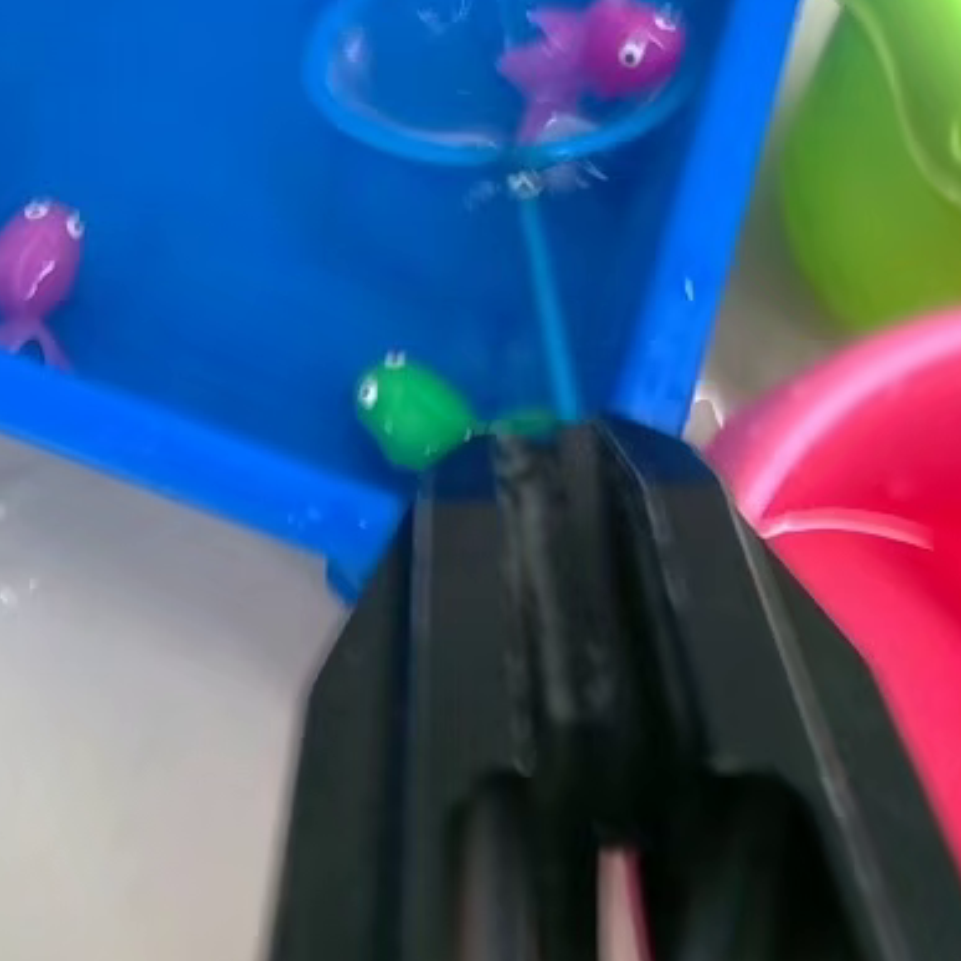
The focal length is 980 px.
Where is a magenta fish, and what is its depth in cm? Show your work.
Pixel: (622, 45)
Edge pixels: (514, 85), (673, 16)
Size in the image = √((673 - 514)² + (85 - 16)²) = 173 px
Real size ≈ 3.4 cm
Depth = focal length × real size / size in the image = 980 × 3.4 / 173 = 19.3 cm
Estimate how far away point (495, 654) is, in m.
0.060
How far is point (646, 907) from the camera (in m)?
0.064
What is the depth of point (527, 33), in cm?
20.6
